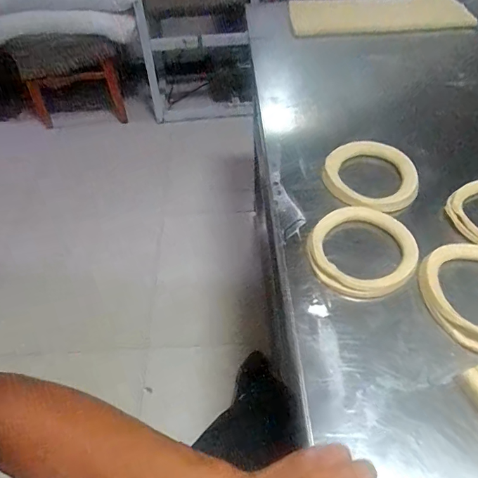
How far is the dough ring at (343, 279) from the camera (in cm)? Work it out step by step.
Opposite edges: (307, 252), (418, 252)
Actual span ≈ 13.7 cm
Span in pixels = 418 - 307 = 111 px
Focal length ≈ 410 px
Depth = focal length * actual span / span in pixels = 410 * 13.7 / 111 = 50.6 cm
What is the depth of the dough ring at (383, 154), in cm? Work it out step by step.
Opposite edges: (322, 176), (418, 176)
Actual span ≈ 14.2 cm
Span in pixels = 418 - 322 = 96 px
Depth = focal length * actual span / span in pixels = 410 * 14.2 / 96 = 60.6 cm
